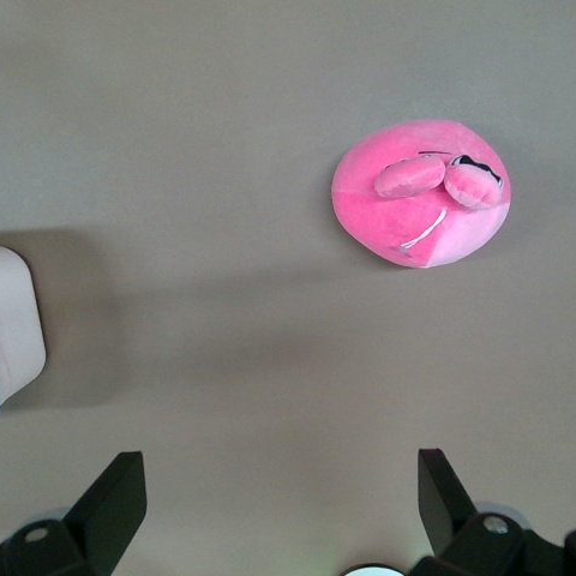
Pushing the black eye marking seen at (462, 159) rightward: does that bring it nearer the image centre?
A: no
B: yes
A: no
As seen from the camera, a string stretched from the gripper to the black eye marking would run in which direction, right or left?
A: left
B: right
B: right
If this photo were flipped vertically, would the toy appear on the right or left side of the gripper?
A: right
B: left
A: right
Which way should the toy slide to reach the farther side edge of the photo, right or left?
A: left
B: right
A: left
